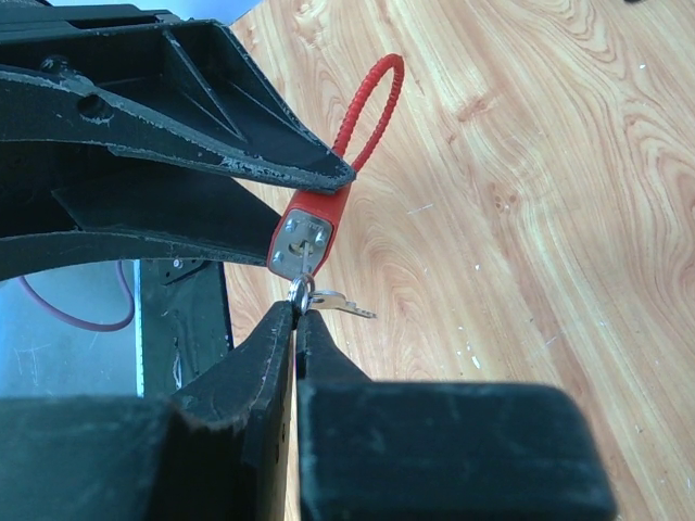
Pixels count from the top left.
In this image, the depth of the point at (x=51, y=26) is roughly 130 millimeters.
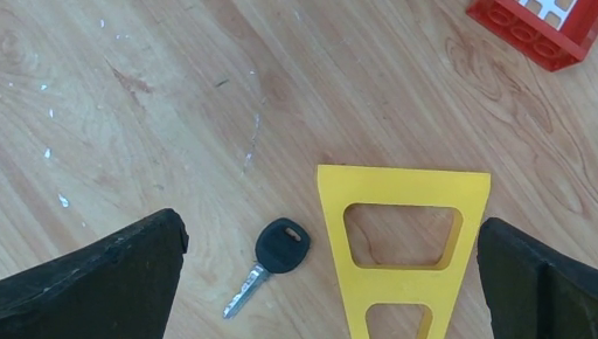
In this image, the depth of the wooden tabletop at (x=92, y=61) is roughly 277 millimeters.
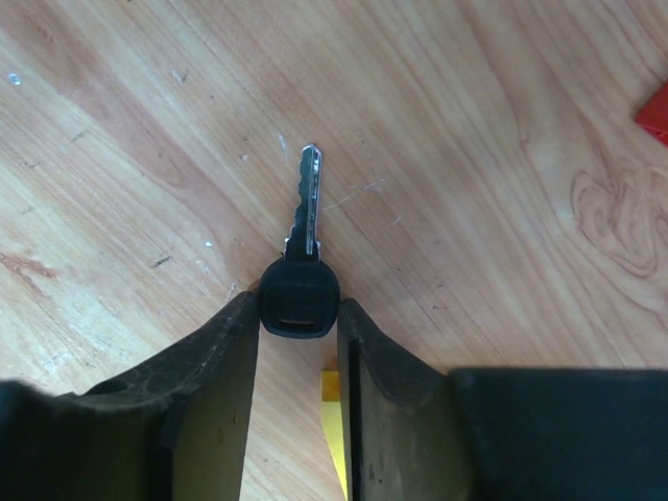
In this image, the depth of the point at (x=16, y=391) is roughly 34 millimeters.
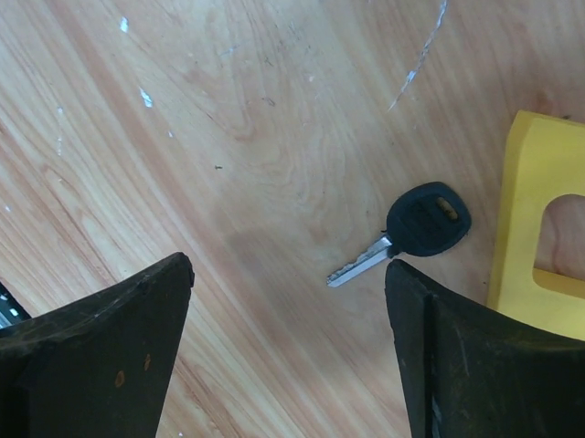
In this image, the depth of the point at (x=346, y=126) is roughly 141 millimeters.
